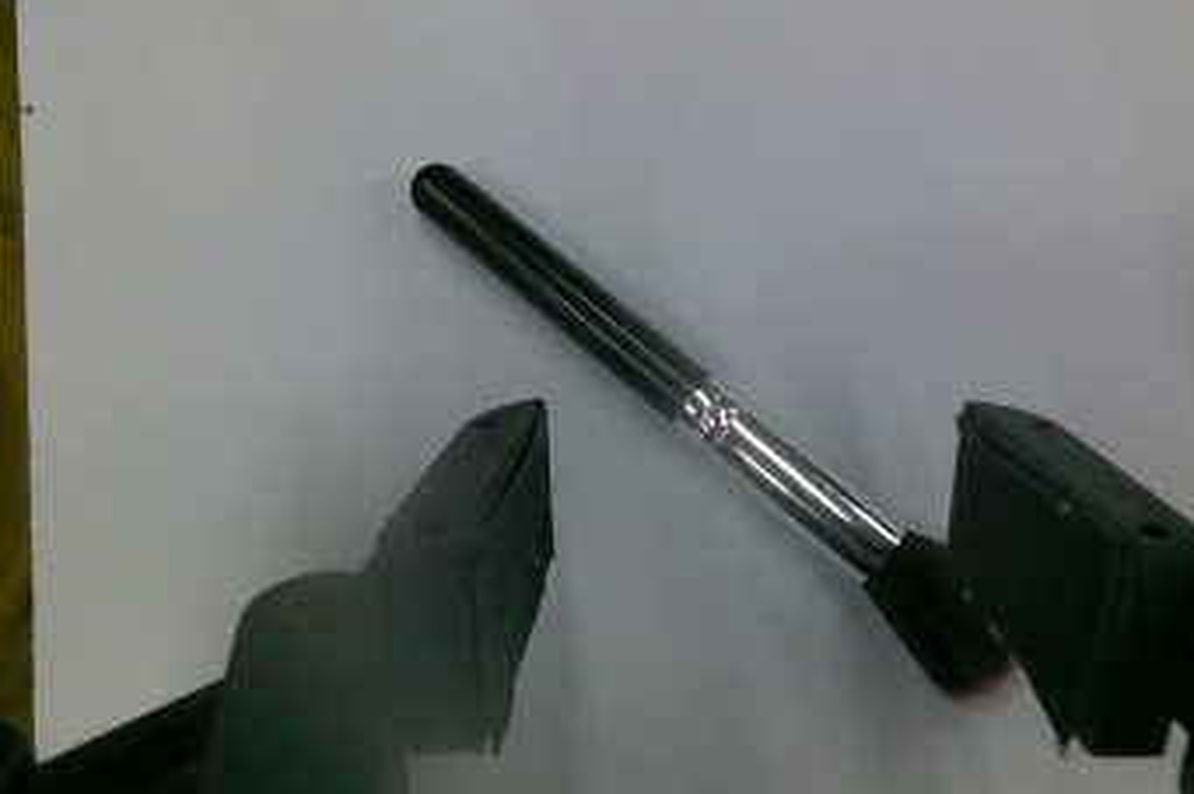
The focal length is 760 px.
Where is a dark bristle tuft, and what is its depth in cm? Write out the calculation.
Position in the image: (915, 589)
Endpoints: (893, 553), (992, 684)
Size in pixels = sqrt((992 - 893)^2 + (684 - 553)^2) = 164 px
True size ≈ 2.7 cm
Depth = focal length * true size / size in pixels = 760 * 2.7 / 164 = 12.5 cm
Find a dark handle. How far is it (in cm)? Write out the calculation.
Position in the image: (523, 260)
Endpoints: (418, 172), (690, 398)
Size in pixels = sqrt((690 - 418)^2 + (398 - 172)^2) = 354 px
True size ≈ 7.2 cm
Depth = focal length * true size / size in pixels = 760 * 7.2 / 354 = 15.5 cm
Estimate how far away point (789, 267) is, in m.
0.154
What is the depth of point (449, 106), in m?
0.165
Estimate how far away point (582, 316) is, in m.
0.147
